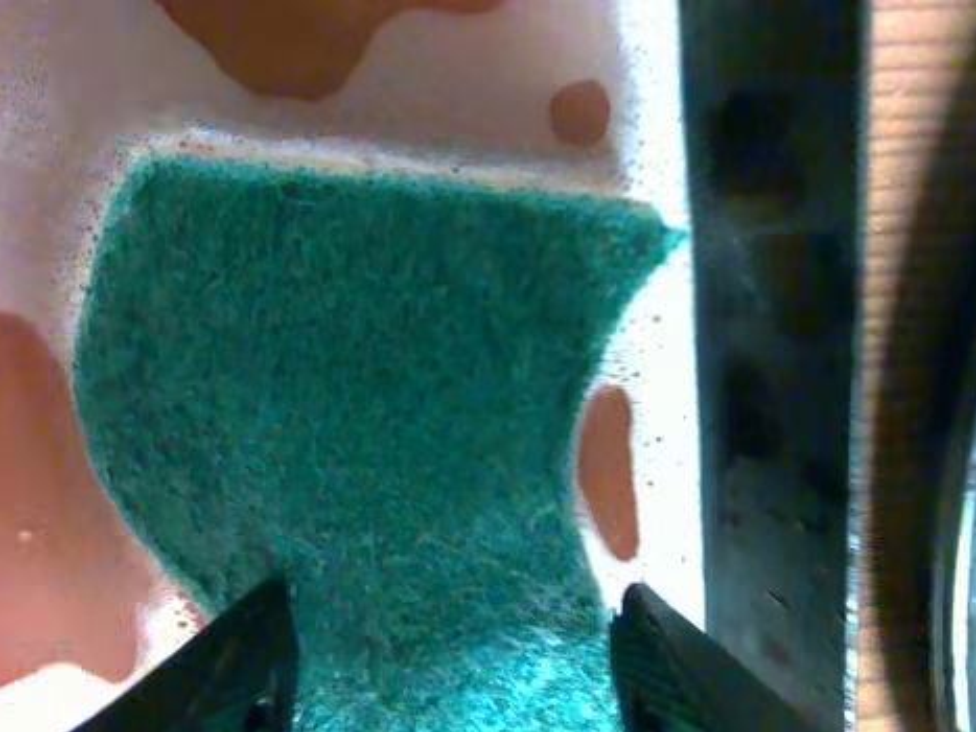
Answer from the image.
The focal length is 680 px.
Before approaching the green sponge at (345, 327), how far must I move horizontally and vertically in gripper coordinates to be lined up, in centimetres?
left: 1.4, then up: 3.8
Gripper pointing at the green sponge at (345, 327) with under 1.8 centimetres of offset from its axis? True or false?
False
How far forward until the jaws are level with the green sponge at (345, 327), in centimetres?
1.4
